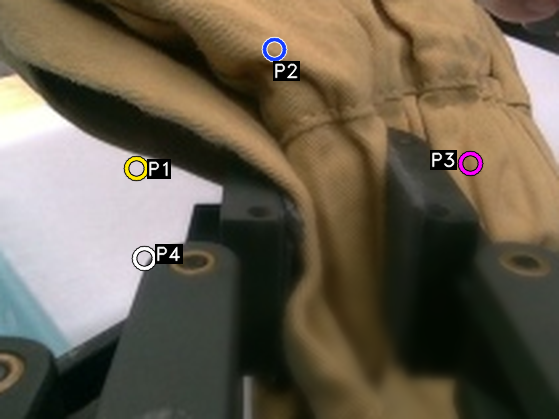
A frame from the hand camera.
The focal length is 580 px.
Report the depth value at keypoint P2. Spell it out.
Ninety-four millimetres.
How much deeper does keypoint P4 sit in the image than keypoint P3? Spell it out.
One hundred eighty-nine millimetres.
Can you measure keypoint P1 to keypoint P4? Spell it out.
Eighty-seven millimetres.
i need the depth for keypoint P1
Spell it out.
Three hundred eighty-two millimetres.
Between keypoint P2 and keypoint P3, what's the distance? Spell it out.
Fifty-seven millimetres.
